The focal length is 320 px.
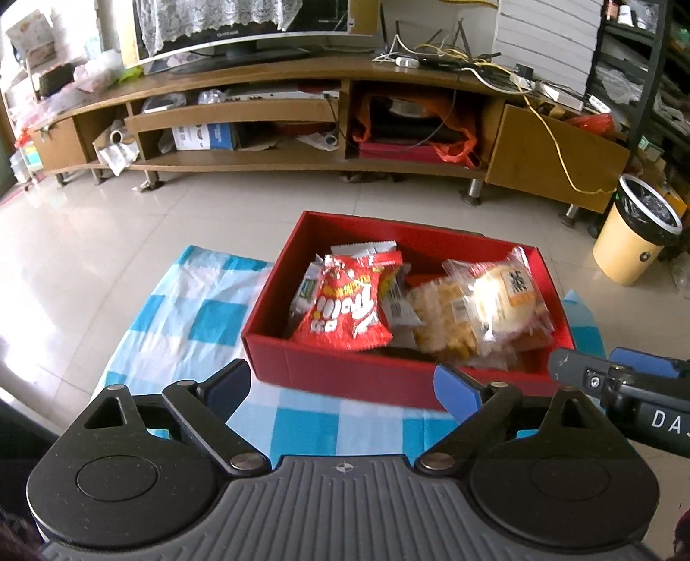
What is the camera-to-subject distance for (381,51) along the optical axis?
770 millimetres

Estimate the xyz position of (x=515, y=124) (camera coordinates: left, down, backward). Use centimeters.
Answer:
(-42.9, -41.8, -64.8)

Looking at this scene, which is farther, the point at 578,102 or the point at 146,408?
the point at 578,102

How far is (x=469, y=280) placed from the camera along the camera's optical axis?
25.7 cm

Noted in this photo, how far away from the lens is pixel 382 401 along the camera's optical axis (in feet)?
0.878

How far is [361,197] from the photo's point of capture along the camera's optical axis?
938 millimetres

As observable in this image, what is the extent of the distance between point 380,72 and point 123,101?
2.613 ft

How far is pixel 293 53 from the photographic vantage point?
2.561 ft

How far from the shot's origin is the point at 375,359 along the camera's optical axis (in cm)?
22.5

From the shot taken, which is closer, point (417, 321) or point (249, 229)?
point (417, 321)

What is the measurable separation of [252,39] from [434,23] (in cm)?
60.4

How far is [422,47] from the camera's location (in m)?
0.778

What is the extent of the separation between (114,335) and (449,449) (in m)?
0.795

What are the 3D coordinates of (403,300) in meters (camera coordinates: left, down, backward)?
(-0.052, 0.008, -0.280)

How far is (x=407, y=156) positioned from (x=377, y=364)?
74.4 centimetres

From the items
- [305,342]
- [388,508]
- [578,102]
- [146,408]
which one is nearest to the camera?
[388,508]

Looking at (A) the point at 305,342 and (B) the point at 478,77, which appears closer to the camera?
(A) the point at 305,342

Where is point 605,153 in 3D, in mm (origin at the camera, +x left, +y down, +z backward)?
(-722, -381, -609)

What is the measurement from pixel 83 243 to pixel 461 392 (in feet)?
3.939

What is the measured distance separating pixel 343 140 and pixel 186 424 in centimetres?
85.3

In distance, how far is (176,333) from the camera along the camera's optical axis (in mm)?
313

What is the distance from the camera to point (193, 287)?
359 mm

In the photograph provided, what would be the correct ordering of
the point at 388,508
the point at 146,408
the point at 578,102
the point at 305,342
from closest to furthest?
the point at 388,508 < the point at 146,408 < the point at 305,342 < the point at 578,102
